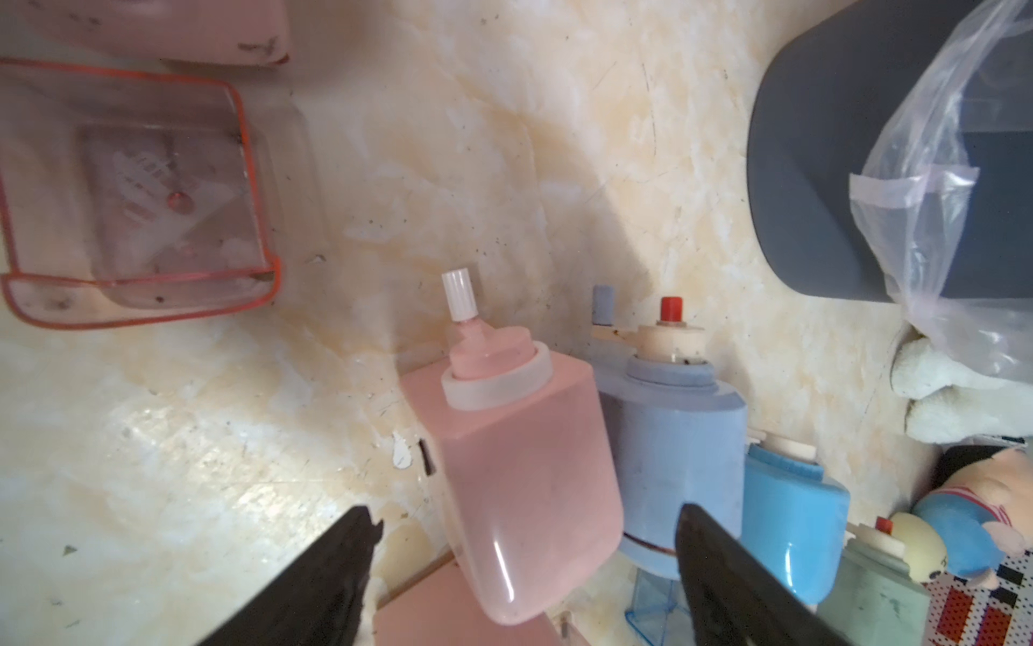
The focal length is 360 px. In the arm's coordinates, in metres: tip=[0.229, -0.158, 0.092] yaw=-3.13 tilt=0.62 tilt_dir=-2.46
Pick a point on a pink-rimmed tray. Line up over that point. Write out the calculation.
Pink-rimmed tray: pixel (133, 189)
Where the gripper would land: (516, 518)
Gap right in the picture ≈ -0.094 m
Gap up in the picture ≈ 0.088 m
Picture right, in the arm's axes = (cos(yaw), sin(yaw)) = (cos(-3.13), sin(-3.13)) = (-1.000, -0.012)
Picture up, in the arm's axes = (-sin(yaw), cos(yaw)) = (0.012, -1.000)
Move = gap right × picture right + gap up × picture up = -0.094 × (-1.000, -0.012) + 0.088 × (0.012, -1.000) = (0.095, -0.087) m
Goal = tip + move = (0.229, -0.158) + (0.095, -0.087) = (0.324, -0.245) m
Distance to move = √(0.095² + (-0.087)²) = 0.129 m
Already lined up (within 0.02 m)? 0.129 ≥ 0.02, so no
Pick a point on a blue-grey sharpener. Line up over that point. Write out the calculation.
Blue-grey sharpener: pixel (671, 448)
Where the gripper would land: (516, 518)
Gap right in the picture ≈ 0.058 m
Gap up in the picture ≈ 0.006 m
Picture right, in the arm's axes = (cos(yaw), sin(yaw)) = (cos(-3.13), sin(-3.13)) = (-1.000, -0.012)
Picture up, in the arm's axes = (-sin(yaw), cos(yaw)) = (0.012, -1.000)
Move = gap right × picture right + gap up × picture up = 0.058 × (-1.000, -0.012) + 0.006 × (0.012, -1.000) = (-0.058, -0.007) m
Goal = tip + move = (0.229, -0.158) + (-0.058, -0.007) = (0.171, -0.165) m
Distance to move = √((-0.058)² + (-0.007)²) = 0.058 m
Already lined up (within 0.02 m)? 0.058 ≥ 0.02, so no
